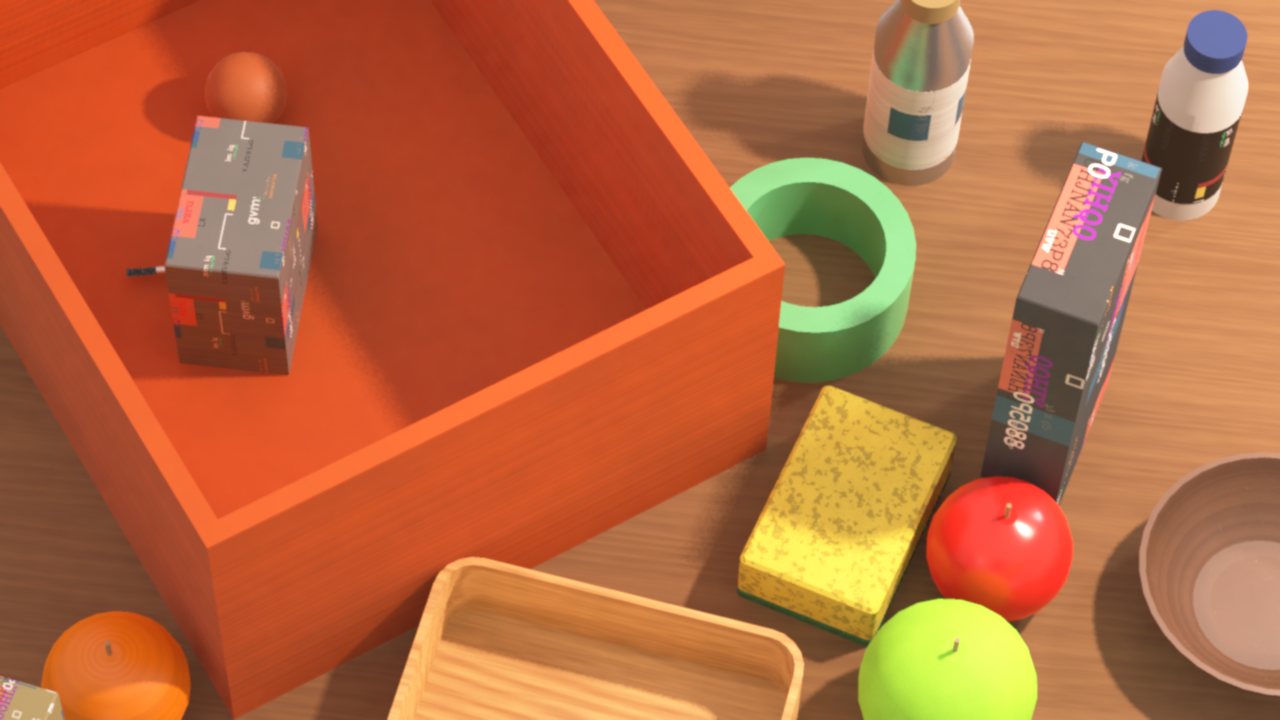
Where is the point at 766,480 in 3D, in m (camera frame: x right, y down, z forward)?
(0.063, 0.060, 1.861)

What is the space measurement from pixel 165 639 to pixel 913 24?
1.575 ft

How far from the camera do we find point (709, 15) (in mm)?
2013

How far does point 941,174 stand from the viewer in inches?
77.11

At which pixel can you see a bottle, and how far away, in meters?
(1197, 116), 1.871 meters

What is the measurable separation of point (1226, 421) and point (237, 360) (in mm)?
501

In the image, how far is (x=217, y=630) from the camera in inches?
67.46

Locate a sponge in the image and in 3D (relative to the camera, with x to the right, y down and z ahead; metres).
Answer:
(846, 515), at (0.100, 0.076, 1.809)

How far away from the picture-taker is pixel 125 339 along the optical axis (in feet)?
6.208

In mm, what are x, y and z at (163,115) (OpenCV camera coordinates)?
(-252, -129, 1966)

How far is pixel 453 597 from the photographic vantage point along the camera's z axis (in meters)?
1.796

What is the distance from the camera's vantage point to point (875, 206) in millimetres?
1891

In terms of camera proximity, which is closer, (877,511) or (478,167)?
(877,511)

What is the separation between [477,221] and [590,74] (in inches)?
5.69

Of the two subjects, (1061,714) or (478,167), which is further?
(478,167)

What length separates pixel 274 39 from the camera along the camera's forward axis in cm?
199.4

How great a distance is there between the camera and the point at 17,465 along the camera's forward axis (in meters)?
1.856

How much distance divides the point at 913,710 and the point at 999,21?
0.458 m
